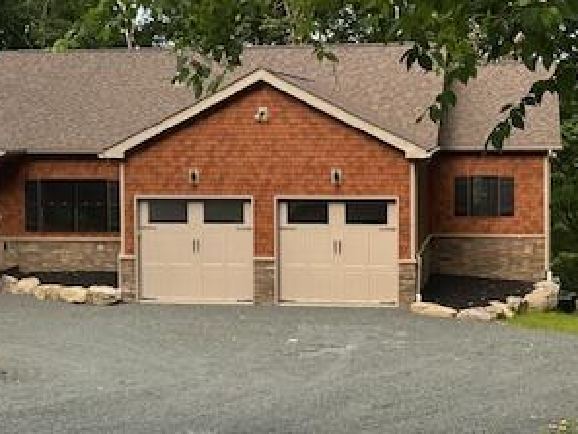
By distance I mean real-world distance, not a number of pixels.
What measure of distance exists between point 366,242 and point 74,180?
23.7 ft

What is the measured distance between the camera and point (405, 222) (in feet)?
69.6

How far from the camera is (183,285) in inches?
875

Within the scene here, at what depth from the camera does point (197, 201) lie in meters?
22.3

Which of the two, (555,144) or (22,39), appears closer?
(555,144)

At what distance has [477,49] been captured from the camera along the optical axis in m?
6.30

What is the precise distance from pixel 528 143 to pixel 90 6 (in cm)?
1861

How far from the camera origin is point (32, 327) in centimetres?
1798

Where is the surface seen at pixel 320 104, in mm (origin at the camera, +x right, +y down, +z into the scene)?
(624, -2277, 21469)

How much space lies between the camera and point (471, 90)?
1042 inches

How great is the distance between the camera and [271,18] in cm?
665

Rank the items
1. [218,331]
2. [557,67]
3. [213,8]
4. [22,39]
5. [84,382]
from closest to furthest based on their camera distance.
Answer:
[557,67] → [213,8] → [84,382] → [218,331] → [22,39]

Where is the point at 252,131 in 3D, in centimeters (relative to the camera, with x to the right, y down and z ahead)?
(-77, -177, 2195)

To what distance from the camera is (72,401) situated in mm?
10996

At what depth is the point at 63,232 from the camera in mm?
24457

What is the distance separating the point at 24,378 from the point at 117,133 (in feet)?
41.5

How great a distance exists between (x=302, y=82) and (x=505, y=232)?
5.66 m

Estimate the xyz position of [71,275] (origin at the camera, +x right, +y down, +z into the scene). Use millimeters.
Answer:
(-4950, 1322, 24164)

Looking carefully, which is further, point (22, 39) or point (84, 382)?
point (22, 39)

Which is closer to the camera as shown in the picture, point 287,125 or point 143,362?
point 143,362

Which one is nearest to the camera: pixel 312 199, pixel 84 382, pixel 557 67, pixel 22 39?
pixel 557 67

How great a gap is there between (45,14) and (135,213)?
2034cm

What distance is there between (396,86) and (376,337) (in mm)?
9087
